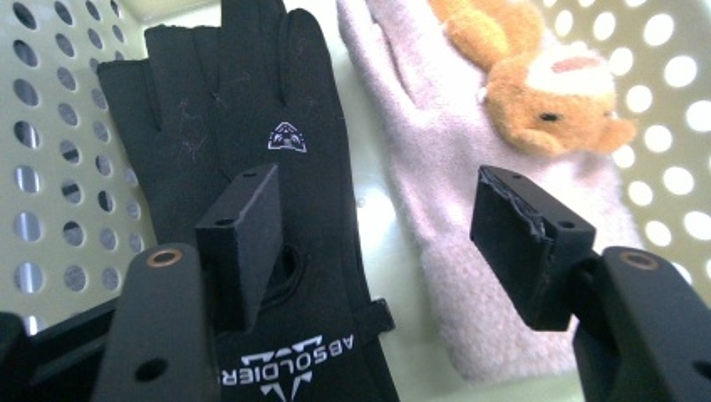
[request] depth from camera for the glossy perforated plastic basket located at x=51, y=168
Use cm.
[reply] 12.1 cm.
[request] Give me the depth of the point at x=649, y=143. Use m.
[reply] 0.124 m.
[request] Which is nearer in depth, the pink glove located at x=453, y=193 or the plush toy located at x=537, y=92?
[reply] The plush toy.
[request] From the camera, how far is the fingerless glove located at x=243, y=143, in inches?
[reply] 5.4 in.
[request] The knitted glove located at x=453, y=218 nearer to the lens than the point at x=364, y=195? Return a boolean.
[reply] True
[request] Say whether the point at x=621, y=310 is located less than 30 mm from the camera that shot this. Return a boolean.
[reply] False
